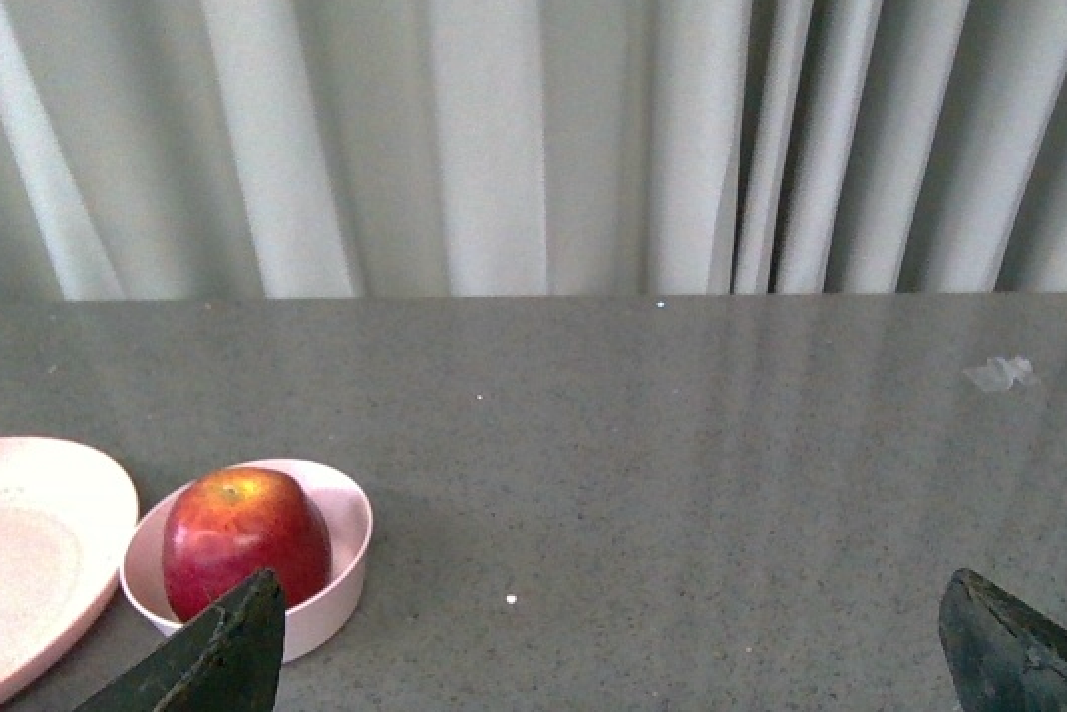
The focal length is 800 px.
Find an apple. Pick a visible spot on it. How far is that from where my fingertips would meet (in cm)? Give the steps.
Where the fingertips would meet: pixel (609, 592), depth ~ 10.0 cm
Apple: pixel (242, 519), depth ~ 35.9 cm
Ahead = object depth - fingertip depth = 35.9 - 10.0 = 25.9 cm
Right of the fingertips ~ -14.6 cm
Down from the fingertips ~ 2.5 cm
Total distance = sqrt(ahead**2 + right**2 + down**2) = sqrt(25.9**2 + (-14.6)**2 + 2.5**2) = 29.8 cm
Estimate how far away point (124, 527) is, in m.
0.442
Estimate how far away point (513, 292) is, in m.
0.719
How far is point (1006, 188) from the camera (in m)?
0.653
